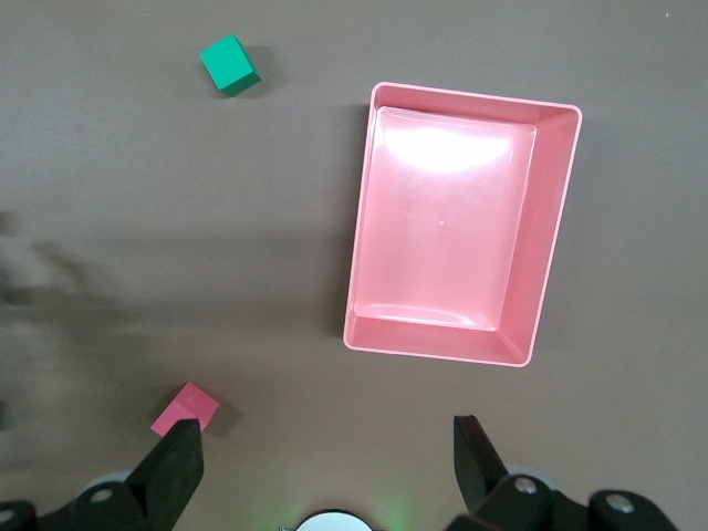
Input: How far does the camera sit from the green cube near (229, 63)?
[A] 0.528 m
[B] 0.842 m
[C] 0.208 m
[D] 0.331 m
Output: [A] 0.528 m
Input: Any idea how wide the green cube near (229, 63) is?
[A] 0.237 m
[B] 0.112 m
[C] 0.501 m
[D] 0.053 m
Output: [D] 0.053 m
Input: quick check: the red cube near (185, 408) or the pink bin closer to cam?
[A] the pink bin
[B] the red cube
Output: [A] the pink bin
